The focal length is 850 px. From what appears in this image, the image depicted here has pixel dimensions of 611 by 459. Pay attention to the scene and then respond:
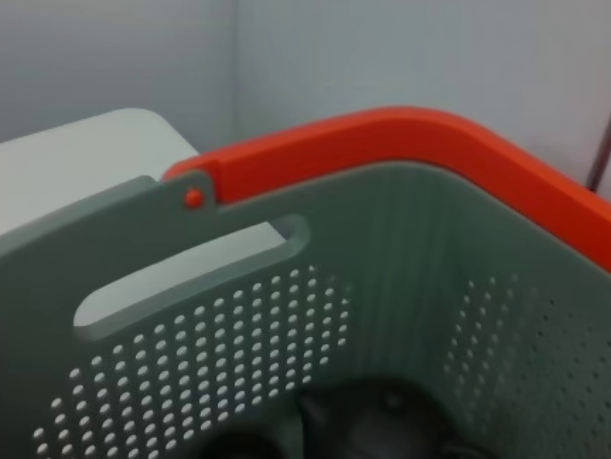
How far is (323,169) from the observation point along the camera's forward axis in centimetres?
38.0

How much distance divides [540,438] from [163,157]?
0.370 m

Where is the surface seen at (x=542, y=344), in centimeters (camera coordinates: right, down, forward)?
(11.1, 5.4, 39.9)

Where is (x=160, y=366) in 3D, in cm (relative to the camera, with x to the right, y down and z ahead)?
(-6.5, 6.1, 38.6)

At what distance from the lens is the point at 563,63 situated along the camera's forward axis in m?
0.456

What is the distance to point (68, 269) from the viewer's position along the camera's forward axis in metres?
0.321

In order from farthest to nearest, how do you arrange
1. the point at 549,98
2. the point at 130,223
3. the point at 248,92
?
the point at 248,92 > the point at 549,98 > the point at 130,223

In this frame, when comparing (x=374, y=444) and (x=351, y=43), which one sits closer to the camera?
(x=374, y=444)

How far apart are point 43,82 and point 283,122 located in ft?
0.681

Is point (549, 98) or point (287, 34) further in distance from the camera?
point (287, 34)

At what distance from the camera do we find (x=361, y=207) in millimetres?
405

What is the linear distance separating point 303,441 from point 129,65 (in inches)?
17.56

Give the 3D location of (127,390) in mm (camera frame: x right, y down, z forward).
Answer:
(-78, 71, 380)

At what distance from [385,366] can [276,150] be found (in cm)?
16.9

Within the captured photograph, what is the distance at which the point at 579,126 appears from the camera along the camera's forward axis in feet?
1.501

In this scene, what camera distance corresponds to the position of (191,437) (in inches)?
16.87

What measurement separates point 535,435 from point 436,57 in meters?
0.250

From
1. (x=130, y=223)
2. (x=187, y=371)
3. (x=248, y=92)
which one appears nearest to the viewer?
(x=130, y=223)

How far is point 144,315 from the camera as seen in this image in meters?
0.369

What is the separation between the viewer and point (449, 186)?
40.2 cm

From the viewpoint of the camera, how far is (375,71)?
616 mm

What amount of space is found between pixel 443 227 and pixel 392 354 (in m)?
0.092

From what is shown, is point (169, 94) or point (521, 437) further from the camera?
point (169, 94)
